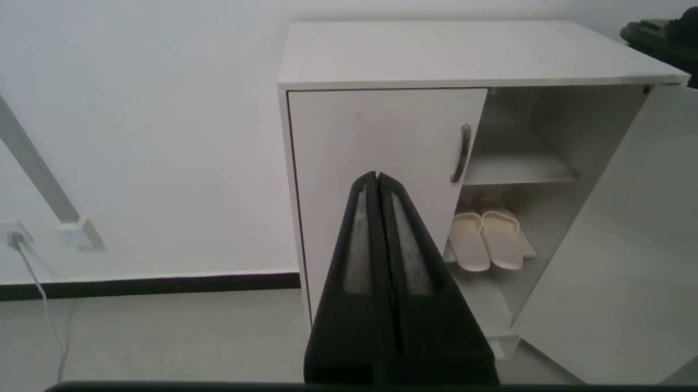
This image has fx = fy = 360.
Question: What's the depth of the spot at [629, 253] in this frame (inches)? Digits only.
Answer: 25.7

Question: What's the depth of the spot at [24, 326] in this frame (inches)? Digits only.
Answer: 44.5

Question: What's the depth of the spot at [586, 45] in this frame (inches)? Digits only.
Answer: 23.4

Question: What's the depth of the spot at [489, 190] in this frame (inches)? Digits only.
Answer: 40.1

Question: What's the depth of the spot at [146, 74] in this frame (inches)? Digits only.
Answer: 29.2

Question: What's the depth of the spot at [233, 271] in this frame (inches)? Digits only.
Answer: 46.2

